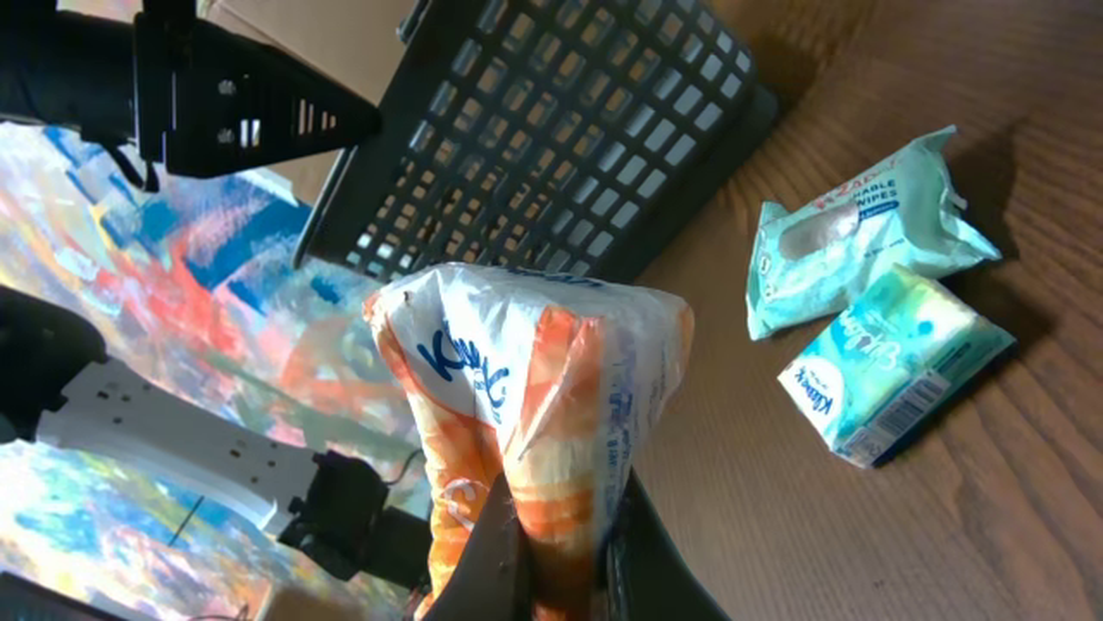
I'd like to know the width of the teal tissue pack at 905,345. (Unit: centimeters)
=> Around 7.1 cm
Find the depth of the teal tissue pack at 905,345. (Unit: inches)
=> Around 8.5 in
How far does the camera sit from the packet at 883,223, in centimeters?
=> Around 25.1 cm
